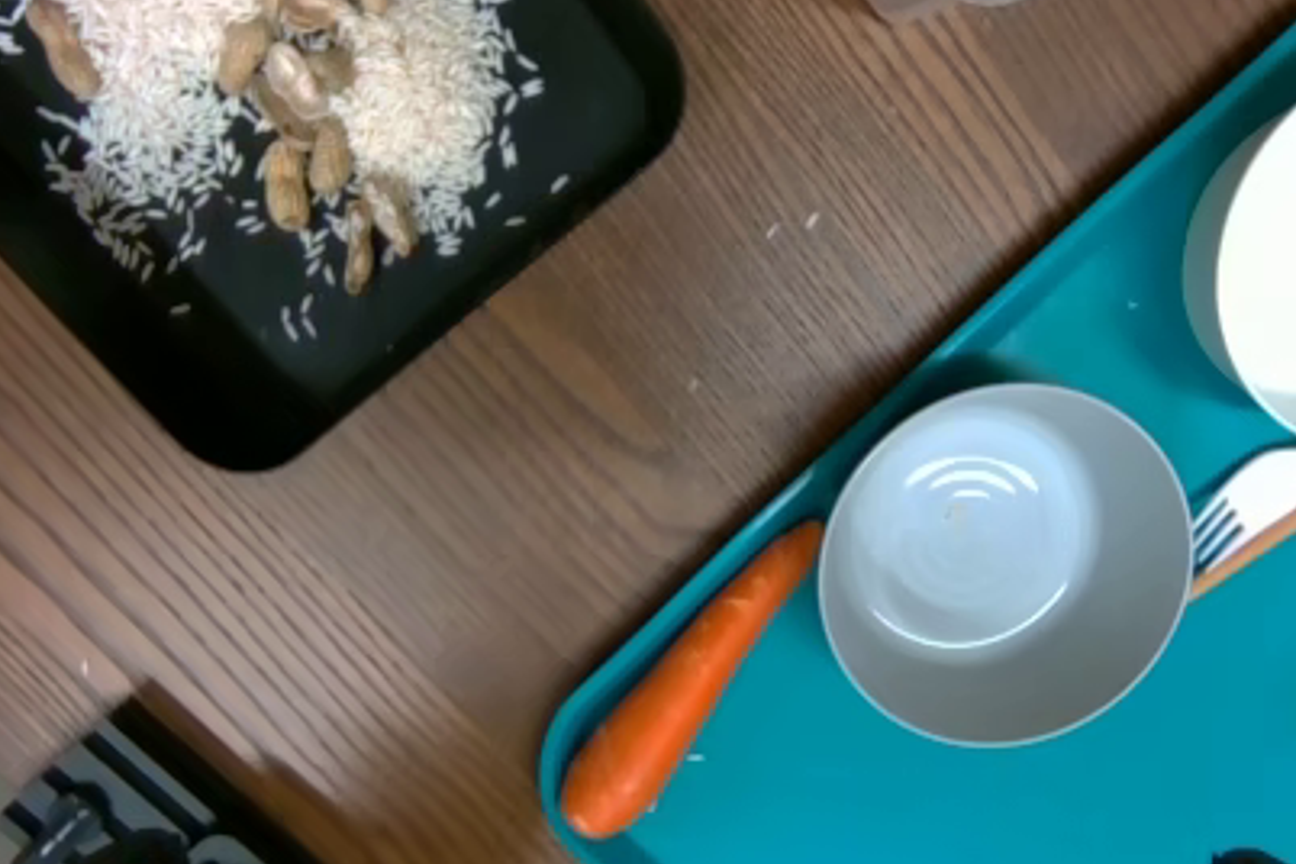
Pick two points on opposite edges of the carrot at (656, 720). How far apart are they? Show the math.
True span ≈ 12.5 cm
Opposite edges: (580, 829), (787, 534)
Span in the image = √((787 - 580)² + (829 - 534)²) = 360 px
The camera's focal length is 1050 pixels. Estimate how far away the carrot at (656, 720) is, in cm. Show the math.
Depth = focal length · true span / span in the image = 1050 · 12.5 / 360 = 36.5 cm
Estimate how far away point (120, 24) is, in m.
0.31
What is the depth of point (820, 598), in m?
0.34
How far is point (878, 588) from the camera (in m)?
0.37
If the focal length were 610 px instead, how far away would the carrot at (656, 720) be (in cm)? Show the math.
Depth = focal length · true span / span in the image = 610 · 12.5 / 360 = 21.2 cm
